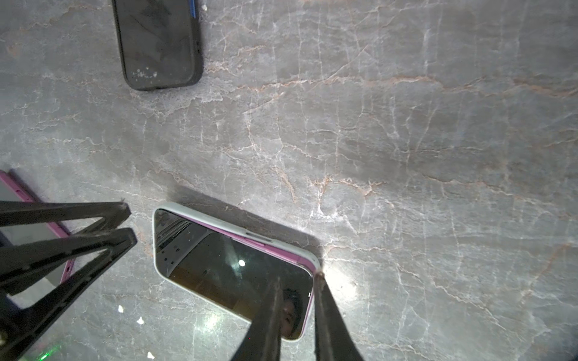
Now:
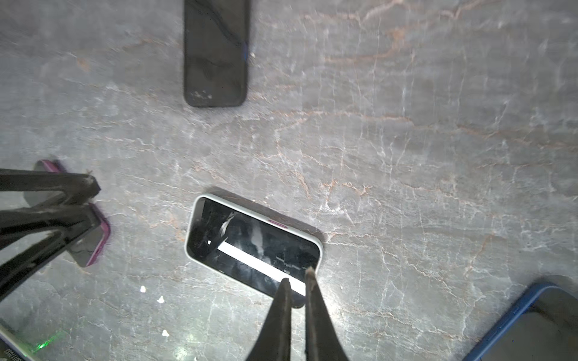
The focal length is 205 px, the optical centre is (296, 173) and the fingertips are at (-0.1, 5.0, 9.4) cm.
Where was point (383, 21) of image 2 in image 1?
out of view
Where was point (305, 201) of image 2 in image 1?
[291, 206]
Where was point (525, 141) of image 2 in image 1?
out of view
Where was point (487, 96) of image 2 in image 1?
[569, 25]
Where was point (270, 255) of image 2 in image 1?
[250, 279]
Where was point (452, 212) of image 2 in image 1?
[502, 214]
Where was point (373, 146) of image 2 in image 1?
[381, 125]
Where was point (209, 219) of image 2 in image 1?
[175, 233]
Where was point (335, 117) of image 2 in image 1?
[323, 86]
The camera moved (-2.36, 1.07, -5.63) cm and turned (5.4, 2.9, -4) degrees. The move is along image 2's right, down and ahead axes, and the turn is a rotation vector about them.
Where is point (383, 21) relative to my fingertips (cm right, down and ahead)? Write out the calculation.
Match in image 1: out of view, so can't triangulate
Depth: about 18.8 cm
Right of the camera: about 7.9 cm
Down from the camera: about -13.1 cm
Offset = (right, down, depth) - fingertips = (7.9, -13.1, 18.8) - (-0.1, 5.0, 9.4) = (8.0, -18.1, 9.4) cm
If I closed now, would that point be between the fingertips? no
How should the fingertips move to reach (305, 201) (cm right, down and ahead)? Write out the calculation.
Match in image 1: (291, 206)
Lens distortion: small
Corrected for the turn = (291, 206) rotated by (-5.4, -2.9, 4) degrees = (277, 225)
Shift in x = 277 - 305 = -28 px
Pixels from centre = 277 - 296 = -19 px
Depth = (focal length * move right - pixels from centre * move ahead) / shift = (205 * (-2.36) - (-19) * (-5.63)) / (-28) = (-483.8 - 106.97) / (-28) = -590.77 / (-28) = 21.1 cm
Right of the camera = (x - centre x) * depth / focal length = (305 - 296) * 21.1 / 205 = 0.9 cm
Down from the camera = (y - centre y) * depth / focal length = (201 - 173) * 21.1 / 205 = 2.9 cm
Offset = (right, down, depth) - fingertips = (0.9, 2.9, 21.1) - (-0.1, 5.0, 9.4) = (1.0, -2.1, 11.7) cm
If I closed now, would that point be between the fingertips? no
